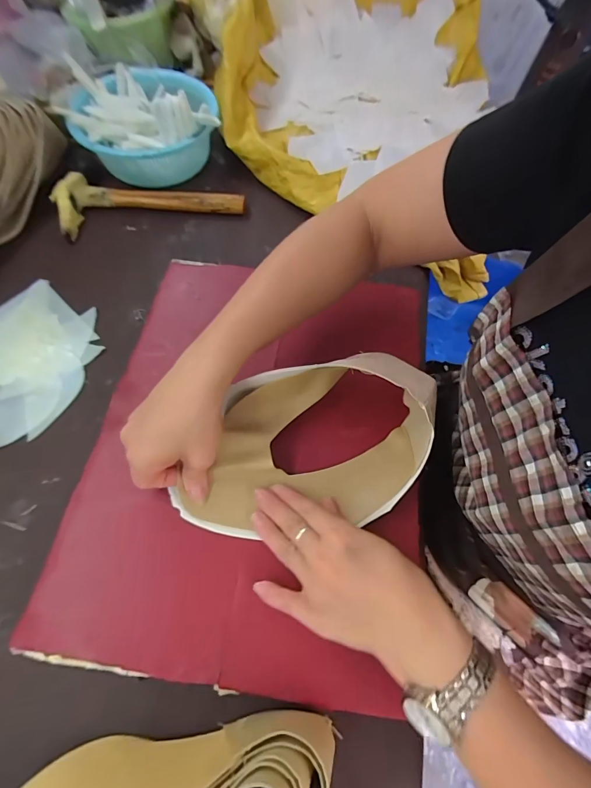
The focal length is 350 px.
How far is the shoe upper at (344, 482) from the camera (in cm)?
31.6
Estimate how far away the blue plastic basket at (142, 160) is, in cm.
51.7
